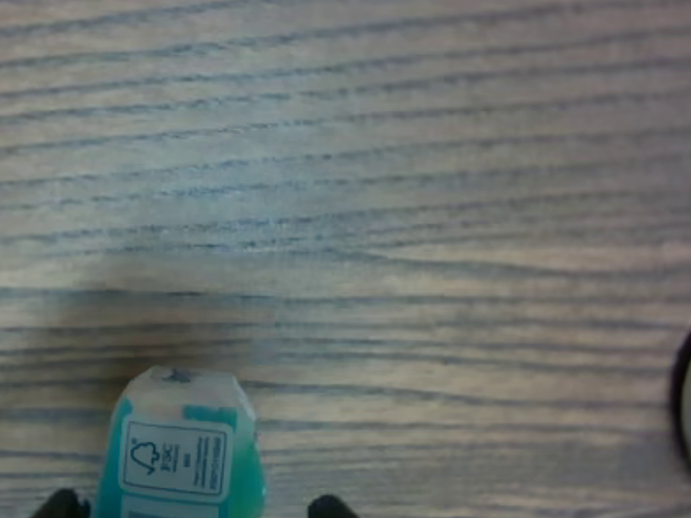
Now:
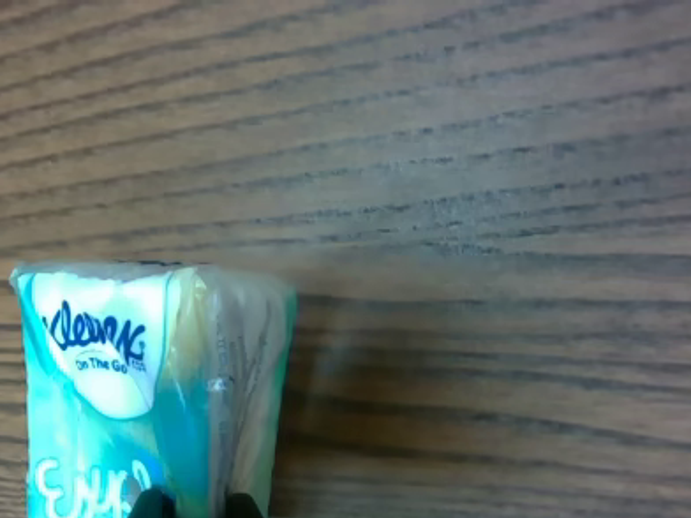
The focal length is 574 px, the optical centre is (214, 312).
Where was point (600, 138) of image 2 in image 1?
[450, 174]
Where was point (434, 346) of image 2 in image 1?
[336, 336]
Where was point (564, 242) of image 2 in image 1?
[428, 252]
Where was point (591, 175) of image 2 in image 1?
[445, 202]
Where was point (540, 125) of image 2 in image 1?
[410, 161]
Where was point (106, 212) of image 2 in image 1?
[32, 213]
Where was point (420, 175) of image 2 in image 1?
[323, 194]
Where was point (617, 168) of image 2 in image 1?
[462, 197]
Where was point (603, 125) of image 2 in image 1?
[452, 165]
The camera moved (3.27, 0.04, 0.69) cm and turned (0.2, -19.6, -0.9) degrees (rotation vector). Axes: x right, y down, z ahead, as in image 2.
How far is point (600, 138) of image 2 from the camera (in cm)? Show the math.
In image 1: (450, 174)
Lens distortion: small
Without the rotation = (450, 174) rotated by (-0.2, 19.6, 0.9) degrees = (732, 149)
Parallax in x = 732 - 600 = 132 px
Pixels from centre = 732 - 214 = 518 px
Depth = (focal length × move right - pixels from centre × move ahead) / parallax = (574 × 3.27 - 518 × 0.69) / 132 = (1876.98 - 357.42) / 132 = 1519.56 / 132 = 11.5 cm
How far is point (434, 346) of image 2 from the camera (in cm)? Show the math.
In image 1: (336, 336)
Lens distortion: small
Without the rotation = (336, 336) rotated by (-0.2, 19.6, 0.9) degrees = (567, 346)
Parallax in x = 567 - 434 = 133 px
Pixels from centre = 567 - 214 = 353 px
Depth = (focal length × move right - pixels from centre × move ahead) / parallax = (574 × 3.27 - 353 × 0.69) / 133 = (1876.98 - 243.57) / 133 = 1633.41 / 133 = 12.3 cm
